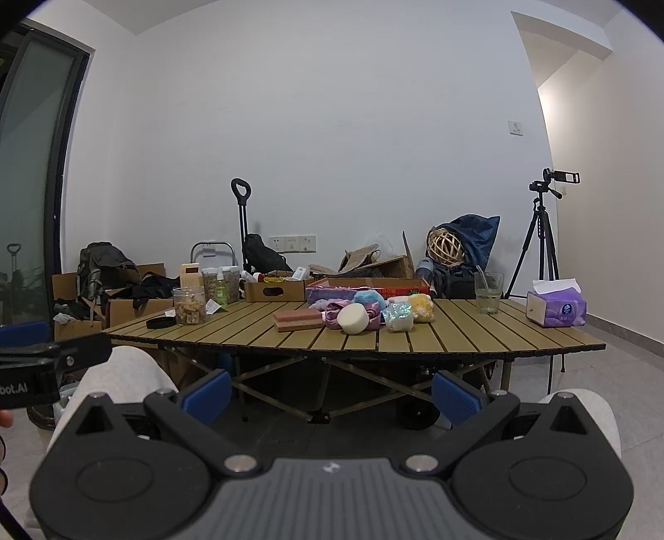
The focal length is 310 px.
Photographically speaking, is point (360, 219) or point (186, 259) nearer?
point (360, 219)

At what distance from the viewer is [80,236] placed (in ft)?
4.973

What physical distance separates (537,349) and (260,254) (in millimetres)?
1219

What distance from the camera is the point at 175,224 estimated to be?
5.531ft

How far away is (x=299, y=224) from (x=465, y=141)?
3.345 feet

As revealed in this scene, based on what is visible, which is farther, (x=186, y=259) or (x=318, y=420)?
(x=186, y=259)

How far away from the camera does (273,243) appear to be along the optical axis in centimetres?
163.6

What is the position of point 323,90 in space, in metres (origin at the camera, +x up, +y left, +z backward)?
(1.186, 0.058, -1.454)

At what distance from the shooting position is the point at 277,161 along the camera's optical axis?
5.109ft

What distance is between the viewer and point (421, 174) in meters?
1.472

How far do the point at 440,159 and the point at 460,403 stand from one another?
5.380ft

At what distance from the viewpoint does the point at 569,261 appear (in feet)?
7.350

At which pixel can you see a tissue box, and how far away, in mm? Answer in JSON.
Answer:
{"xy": [557, 308], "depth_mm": 561}

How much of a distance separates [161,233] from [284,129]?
0.988 meters

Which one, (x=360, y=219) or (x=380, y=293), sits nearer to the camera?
(x=380, y=293)

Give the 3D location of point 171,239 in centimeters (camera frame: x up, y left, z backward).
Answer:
(37.6, 100.2, -170.5)

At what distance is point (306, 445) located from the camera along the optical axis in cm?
100.0

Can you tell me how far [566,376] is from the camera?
51.23 inches
